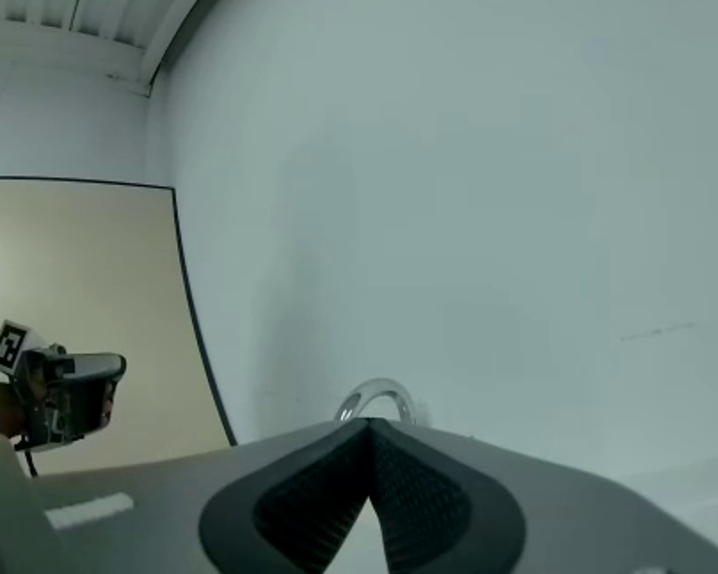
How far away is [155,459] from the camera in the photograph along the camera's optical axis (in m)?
0.649

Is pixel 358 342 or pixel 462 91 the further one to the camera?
pixel 358 342

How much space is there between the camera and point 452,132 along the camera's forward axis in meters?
0.365

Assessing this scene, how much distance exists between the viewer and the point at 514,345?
337mm

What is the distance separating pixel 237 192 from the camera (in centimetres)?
71.9

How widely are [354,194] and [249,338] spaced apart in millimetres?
495

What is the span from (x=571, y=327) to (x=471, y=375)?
0.159 meters

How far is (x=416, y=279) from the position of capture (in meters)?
0.420

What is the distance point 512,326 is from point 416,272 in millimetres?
165

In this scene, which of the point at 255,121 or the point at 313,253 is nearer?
the point at 313,253

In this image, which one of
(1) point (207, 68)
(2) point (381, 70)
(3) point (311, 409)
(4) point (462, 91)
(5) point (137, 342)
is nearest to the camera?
(4) point (462, 91)

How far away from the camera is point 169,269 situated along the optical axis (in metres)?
0.931

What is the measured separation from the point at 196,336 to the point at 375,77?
3.240 ft

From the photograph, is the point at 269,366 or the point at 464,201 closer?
the point at 464,201

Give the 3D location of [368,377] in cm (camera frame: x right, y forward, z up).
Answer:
(1.7, 49.1, -17.1)

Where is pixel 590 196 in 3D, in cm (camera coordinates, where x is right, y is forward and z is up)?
(29.3, 26.4, 11.7)

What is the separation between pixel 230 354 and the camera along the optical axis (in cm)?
80.5

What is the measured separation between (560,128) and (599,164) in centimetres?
7.1

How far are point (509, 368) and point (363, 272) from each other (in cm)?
28.6

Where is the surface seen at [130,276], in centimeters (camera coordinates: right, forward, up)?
(-81.9, 81.0, 3.9)

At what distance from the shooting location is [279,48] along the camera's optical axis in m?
0.595

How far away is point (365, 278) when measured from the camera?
0.479 meters

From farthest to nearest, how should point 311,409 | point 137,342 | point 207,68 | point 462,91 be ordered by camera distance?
point 207,68, point 137,342, point 311,409, point 462,91
